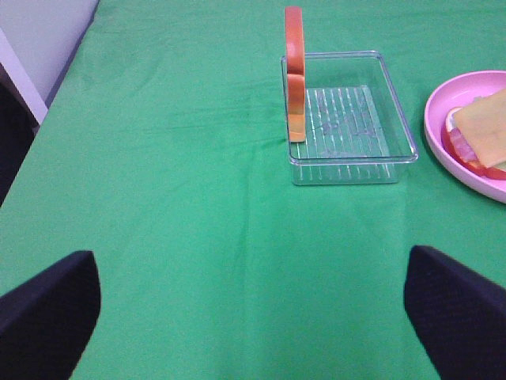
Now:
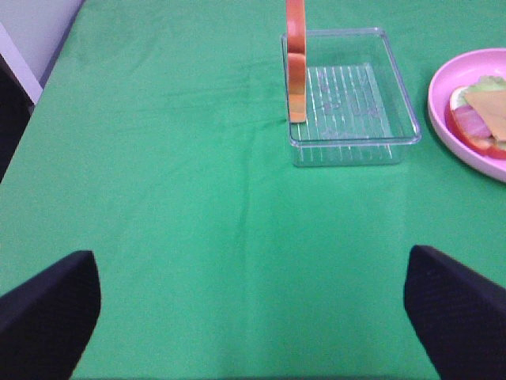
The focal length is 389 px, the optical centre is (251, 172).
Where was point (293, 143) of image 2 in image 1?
[293, 162]
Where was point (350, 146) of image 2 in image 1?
[349, 165]
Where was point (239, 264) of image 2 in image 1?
[239, 282]
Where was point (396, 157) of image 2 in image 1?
[394, 176]
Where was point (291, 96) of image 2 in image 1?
[290, 116]
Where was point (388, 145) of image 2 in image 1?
[386, 164]
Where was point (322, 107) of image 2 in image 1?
[320, 127]
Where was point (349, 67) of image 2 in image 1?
[347, 89]
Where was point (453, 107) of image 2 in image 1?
[449, 127]
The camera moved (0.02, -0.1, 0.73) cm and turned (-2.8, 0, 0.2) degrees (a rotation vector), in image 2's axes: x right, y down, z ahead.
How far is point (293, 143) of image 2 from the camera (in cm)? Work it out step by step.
In image 1: (293, 162)
Lens distortion: small
With the camera's turn undone = (293, 162) rotated by (2.8, 0, -0.2) degrees = (293, 143)
Parallax in x = 293 − 293 = 0 px, too small to triangulate
Depth ≈ 39.8 cm
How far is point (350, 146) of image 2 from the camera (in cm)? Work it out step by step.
In image 1: (349, 165)
Lens distortion: small
With the camera's turn undone = (349, 165) rotated by (2.8, 0, -0.2) degrees = (349, 146)
Parallax in x = 349 − 350 = -1 px, too small to triangulate
Depth ≈ 41.6 cm
